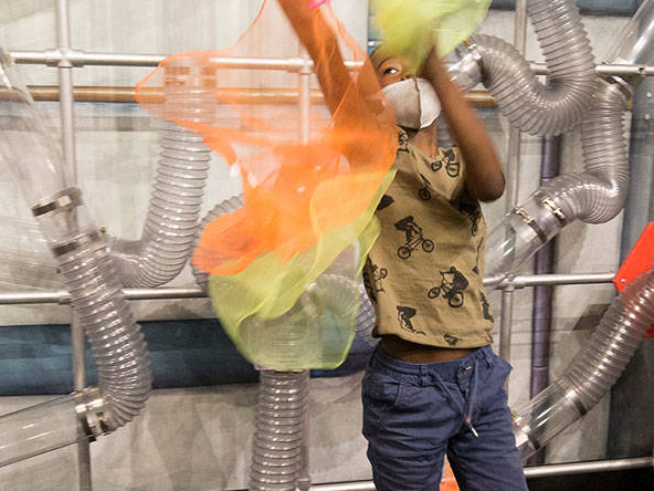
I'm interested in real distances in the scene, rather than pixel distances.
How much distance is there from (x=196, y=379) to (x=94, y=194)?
1.71ft

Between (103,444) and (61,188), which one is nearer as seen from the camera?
(61,188)

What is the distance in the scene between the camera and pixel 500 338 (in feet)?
6.67

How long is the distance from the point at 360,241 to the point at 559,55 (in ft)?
2.57

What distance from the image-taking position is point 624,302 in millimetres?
1988

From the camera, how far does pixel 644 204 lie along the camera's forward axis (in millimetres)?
2306

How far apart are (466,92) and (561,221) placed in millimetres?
366

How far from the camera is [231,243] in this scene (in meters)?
1.29

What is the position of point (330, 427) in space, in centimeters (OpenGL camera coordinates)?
(0, -47, -208)

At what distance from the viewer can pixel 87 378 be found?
185 centimetres

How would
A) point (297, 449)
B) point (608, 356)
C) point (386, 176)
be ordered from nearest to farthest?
point (386, 176) < point (297, 449) < point (608, 356)

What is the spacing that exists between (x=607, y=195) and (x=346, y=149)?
0.98 metres

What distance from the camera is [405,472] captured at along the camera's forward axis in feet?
4.32

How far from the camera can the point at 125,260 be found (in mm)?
1558

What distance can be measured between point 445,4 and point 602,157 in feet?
3.10

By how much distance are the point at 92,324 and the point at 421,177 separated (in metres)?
0.65

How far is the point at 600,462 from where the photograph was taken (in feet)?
7.18

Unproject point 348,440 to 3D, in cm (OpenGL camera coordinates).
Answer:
(5, -50, -210)

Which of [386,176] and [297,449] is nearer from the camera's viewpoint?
[386,176]

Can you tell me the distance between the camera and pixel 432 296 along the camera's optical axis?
1314mm

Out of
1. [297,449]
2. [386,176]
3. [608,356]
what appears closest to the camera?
[386,176]

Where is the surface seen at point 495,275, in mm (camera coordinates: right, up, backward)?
(365, -71, -1907)

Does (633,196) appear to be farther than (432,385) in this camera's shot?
Yes
